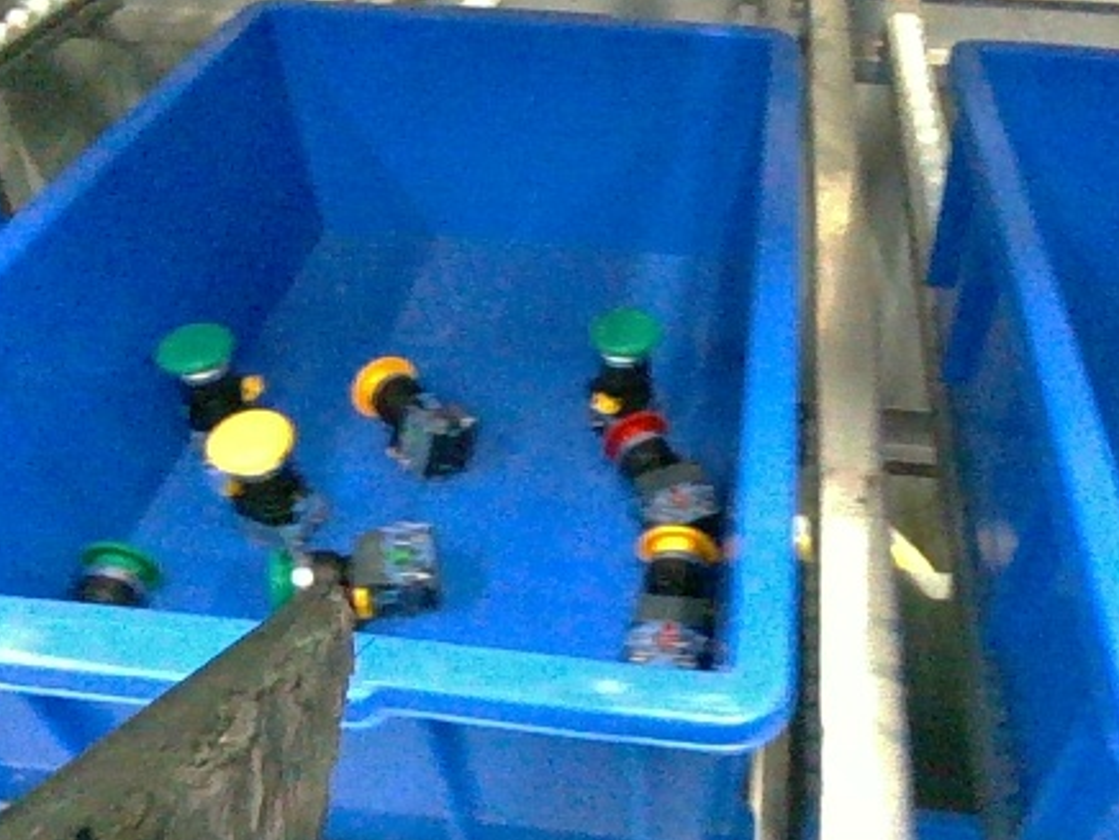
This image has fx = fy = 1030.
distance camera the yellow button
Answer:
485 millimeters
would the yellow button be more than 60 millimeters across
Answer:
nope
